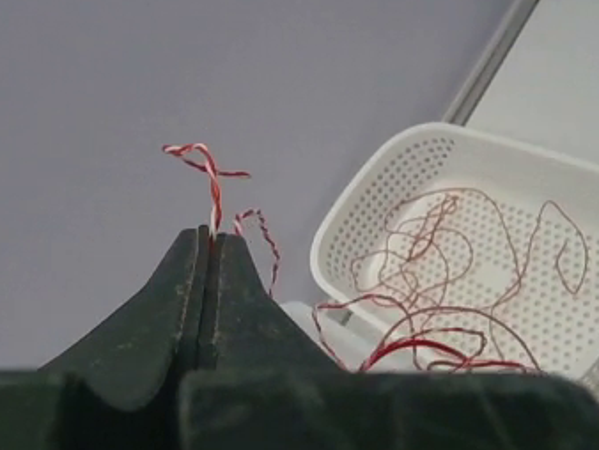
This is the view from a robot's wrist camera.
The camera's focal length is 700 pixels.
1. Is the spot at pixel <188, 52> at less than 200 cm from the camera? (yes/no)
Yes.
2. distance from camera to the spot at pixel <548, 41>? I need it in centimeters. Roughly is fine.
91 cm.
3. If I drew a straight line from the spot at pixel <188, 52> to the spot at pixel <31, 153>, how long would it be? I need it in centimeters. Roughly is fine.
My estimate is 19 cm.
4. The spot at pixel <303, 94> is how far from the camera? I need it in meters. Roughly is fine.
I'd say 0.79 m.
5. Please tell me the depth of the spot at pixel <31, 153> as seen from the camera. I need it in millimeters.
Roughly 596 mm from the viewpoint.
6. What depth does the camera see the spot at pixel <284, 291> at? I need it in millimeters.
The camera is 844 mm from the spot at pixel <284, 291>.
